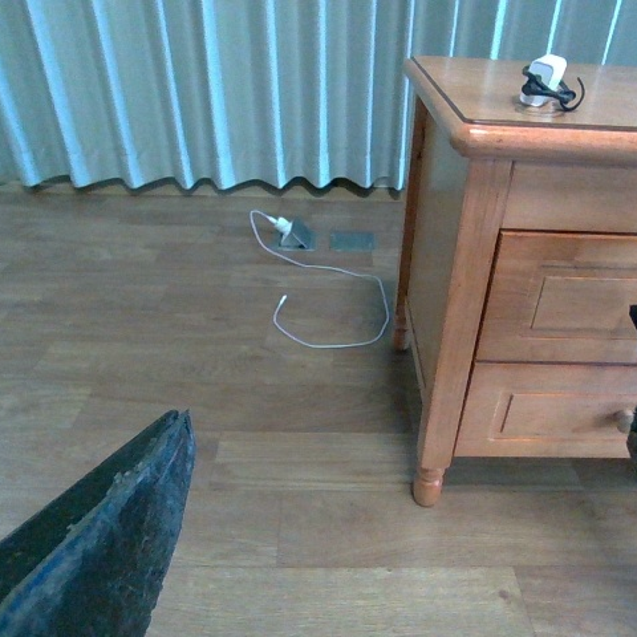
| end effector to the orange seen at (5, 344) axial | Can't see any orange. |
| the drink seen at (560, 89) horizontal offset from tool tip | Not in view. |
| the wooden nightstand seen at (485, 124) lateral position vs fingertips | Right by 10cm. |
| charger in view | True. |
